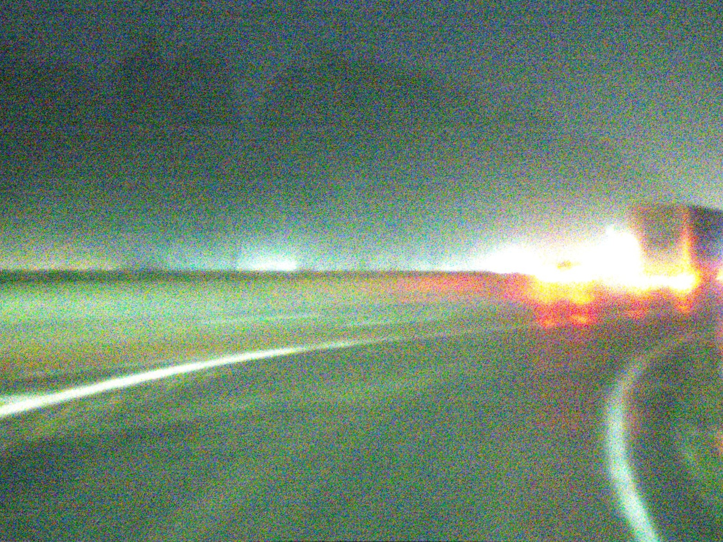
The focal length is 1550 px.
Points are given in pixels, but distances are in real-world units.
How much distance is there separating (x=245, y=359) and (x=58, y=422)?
759cm

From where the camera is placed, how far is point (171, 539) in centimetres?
800

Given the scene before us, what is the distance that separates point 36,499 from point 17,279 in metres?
32.2

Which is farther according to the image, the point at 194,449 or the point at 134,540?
the point at 194,449

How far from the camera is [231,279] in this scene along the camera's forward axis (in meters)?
47.1

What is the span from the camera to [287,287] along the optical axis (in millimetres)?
49936

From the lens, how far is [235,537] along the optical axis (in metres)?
8.26

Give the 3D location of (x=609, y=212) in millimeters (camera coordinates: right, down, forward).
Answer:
(10707, -2493, 66916)

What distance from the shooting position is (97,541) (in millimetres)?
7796

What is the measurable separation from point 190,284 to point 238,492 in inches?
1383

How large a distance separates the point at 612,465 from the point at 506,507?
78.3 inches

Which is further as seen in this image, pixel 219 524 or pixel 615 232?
pixel 615 232

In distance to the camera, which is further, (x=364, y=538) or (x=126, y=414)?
(x=126, y=414)

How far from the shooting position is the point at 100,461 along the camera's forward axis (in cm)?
1066

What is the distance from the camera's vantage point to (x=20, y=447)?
11.1 m

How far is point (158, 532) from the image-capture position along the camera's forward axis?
810 centimetres

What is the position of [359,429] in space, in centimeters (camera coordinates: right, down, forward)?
(-2, 133, 1314)

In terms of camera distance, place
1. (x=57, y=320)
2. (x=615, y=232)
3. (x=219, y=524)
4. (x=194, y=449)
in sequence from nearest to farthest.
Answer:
1. (x=219, y=524)
2. (x=194, y=449)
3. (x=57, y=320)
4. (x=615, y=232)

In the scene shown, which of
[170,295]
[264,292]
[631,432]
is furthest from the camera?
[264,292]

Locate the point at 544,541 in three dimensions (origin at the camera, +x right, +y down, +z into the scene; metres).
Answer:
(0.98, 1.44, 8.27)

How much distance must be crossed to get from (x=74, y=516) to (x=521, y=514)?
262cm

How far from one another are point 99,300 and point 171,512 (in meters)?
32.5

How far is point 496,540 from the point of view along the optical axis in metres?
8.19
